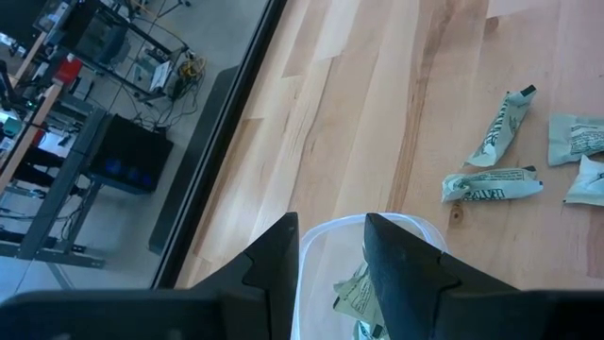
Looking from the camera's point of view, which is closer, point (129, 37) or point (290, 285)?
point (290, 285)

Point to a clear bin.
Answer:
(415,231)

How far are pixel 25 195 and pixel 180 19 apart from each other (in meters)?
2.49

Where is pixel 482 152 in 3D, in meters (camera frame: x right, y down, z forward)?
(0.106, -0.012, 0.181)

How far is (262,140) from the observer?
1.138 feet

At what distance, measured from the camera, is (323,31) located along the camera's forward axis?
0.35 meters

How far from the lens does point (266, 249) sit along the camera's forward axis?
76mm

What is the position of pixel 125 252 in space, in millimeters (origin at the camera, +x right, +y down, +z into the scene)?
(-1407, 624, 2374)

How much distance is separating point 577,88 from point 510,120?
0.04 meters

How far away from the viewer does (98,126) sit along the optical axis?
91.22 inches

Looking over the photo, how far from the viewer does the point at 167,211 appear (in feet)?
7.17

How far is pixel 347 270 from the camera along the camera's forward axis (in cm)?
22.2

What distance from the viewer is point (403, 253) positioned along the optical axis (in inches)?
2.93

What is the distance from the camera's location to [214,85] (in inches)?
97.04

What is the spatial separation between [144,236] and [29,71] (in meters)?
2.34

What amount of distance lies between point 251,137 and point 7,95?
2.94m

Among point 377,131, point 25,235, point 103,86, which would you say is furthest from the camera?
point 103,86

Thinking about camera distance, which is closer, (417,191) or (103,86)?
(417,191)
